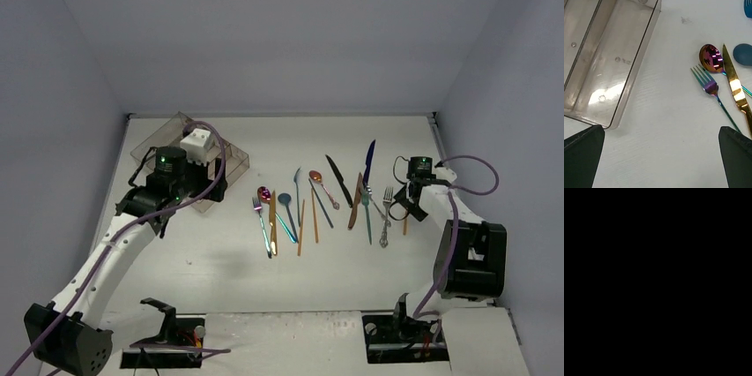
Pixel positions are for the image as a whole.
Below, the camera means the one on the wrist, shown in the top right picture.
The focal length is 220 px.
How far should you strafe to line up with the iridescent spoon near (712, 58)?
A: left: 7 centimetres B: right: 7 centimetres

B: right: 7 centimetres

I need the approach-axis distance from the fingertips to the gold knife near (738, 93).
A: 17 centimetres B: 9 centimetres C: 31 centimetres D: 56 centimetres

A: 17 centimetres

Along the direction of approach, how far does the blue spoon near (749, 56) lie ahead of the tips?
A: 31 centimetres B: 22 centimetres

B: 22 centimetres

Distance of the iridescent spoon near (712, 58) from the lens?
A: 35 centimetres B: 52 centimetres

A: 35 centimetres

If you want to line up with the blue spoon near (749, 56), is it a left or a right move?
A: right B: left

A: right

